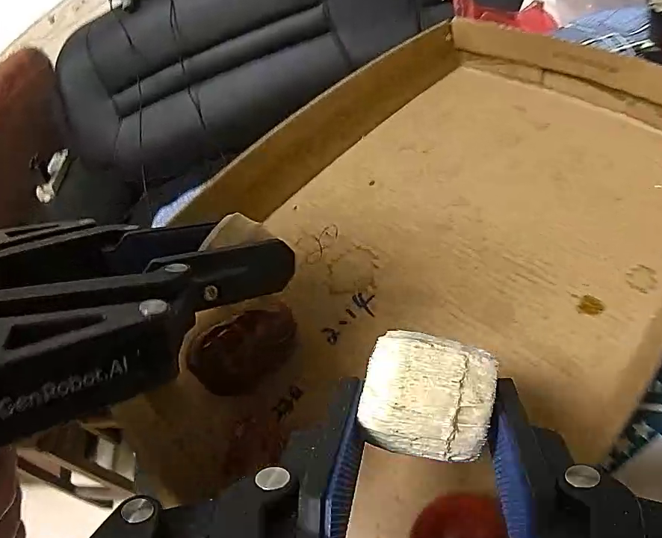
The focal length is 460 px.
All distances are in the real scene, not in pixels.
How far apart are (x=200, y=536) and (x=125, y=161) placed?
1.242 metres

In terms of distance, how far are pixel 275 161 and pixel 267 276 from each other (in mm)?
110

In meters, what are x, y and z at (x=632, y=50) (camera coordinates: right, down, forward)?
(0.213, -0.166, 0.257)

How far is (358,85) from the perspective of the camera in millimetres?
260

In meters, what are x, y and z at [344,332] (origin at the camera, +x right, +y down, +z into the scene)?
(0.005, 0.026, 0.190)

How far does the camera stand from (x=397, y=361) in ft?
0.340

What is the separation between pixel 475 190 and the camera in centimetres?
21.8

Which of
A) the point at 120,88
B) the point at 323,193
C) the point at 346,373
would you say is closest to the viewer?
the point at 346,373

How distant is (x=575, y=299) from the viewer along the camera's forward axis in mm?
166

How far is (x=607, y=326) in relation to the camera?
15.4 cm

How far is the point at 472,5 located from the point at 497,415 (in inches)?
29.70

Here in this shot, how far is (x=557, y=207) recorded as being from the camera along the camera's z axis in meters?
0.196

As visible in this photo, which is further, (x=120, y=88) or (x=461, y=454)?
(x=120, y=88)

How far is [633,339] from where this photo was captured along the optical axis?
0.147 metres

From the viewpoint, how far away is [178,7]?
94.5 centimetres

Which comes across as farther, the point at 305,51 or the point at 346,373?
the point at 305,51

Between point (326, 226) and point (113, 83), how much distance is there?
3.638ft

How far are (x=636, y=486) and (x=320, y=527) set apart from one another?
11.9 cm

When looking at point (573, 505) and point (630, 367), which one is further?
point (630, 367)

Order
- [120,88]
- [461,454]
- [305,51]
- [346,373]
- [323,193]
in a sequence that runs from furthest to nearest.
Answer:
[120,88]
[305,51]
[323,193]
[346,373]
[461,454]

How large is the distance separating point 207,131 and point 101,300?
1.054 m

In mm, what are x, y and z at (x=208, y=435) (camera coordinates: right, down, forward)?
(-54, 69, 181)

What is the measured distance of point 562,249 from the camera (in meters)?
0.181
